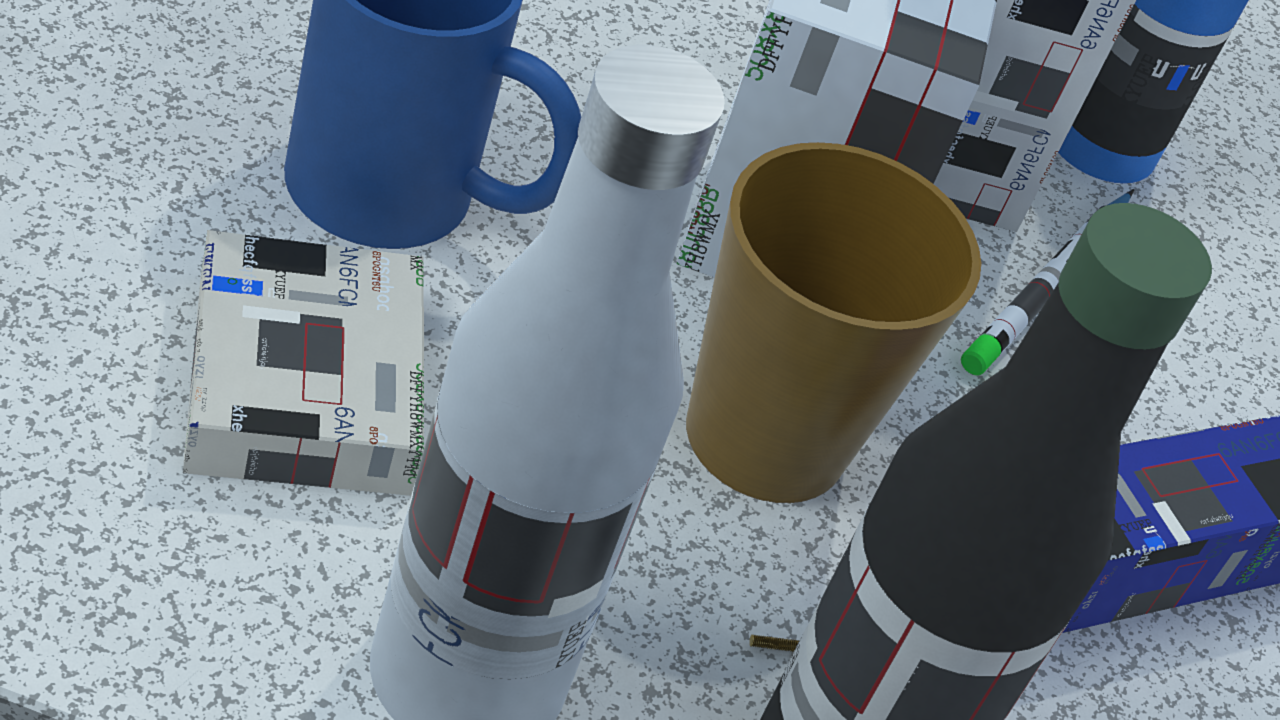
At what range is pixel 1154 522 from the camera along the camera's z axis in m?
0.706

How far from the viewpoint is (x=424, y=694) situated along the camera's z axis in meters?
0.619

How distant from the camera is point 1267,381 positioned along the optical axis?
831 mm

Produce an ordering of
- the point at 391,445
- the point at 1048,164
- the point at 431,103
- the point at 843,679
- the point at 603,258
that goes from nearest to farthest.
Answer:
the point at 603,258 → the point at 843,679 → the point at 391,445 → the point at 431,103 → the point at 1048,164

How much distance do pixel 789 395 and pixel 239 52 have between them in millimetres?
268

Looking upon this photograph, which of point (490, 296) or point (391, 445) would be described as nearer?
point (490, 296)

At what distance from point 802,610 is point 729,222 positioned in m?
0.128

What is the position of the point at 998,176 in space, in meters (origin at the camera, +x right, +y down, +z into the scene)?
(0.137, -0.070, 0.834)

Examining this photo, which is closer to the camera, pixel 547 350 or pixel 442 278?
pixel 547 350

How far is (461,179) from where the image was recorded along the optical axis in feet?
2.483

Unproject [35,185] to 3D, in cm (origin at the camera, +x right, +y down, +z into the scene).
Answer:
(-20.5, -5.9, 74.4)

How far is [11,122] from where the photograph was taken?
0.761 meters

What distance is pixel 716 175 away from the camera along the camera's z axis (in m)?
0.761

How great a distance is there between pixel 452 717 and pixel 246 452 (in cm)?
11.1

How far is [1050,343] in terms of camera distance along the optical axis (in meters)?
0.508

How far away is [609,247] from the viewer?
50.5cm

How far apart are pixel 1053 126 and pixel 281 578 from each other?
1.117ft

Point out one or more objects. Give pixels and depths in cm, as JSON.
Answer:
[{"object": "pen", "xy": [1021, 308], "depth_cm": 80.9}, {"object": "cup", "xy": [799, 355], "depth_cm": 66.6}]
